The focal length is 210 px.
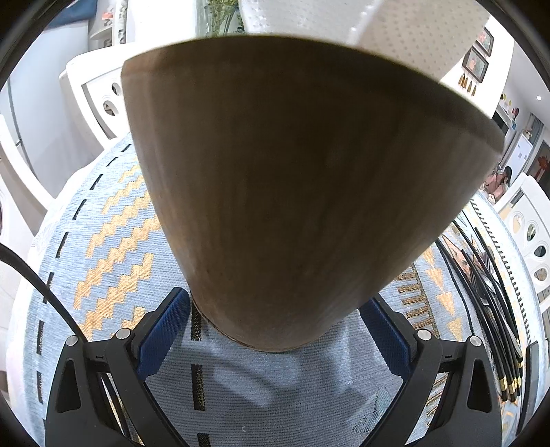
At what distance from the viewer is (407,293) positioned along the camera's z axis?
5.90 inches

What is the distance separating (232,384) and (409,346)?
0.09 metres

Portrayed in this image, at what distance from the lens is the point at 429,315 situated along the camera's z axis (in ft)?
0.45

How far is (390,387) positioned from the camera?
100mm

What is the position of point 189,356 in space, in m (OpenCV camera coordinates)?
(-0.047, 0.068, 0.098)

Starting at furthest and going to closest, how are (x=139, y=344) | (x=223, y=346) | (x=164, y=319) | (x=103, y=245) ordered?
(x=103, y=245)
(x=223, y=346)
(x=164, y=319)
(x=139, y=344)

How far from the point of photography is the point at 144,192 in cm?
17.4

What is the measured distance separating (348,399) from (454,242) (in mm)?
233

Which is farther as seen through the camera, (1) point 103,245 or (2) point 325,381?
(1) point 103,245

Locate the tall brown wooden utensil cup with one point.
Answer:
(295, 192)

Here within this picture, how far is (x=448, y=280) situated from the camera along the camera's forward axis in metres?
0.17

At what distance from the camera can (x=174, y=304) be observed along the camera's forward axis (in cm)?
9.4

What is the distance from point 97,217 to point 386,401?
0.27m

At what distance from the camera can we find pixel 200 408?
8.1 centimetres

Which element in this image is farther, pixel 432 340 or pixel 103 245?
pixel 103 245

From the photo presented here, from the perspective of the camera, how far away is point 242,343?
0.11m

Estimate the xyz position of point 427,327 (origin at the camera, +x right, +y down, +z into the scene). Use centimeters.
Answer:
(12.6, 7.8, 13.1)

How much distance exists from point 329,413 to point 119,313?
146mm
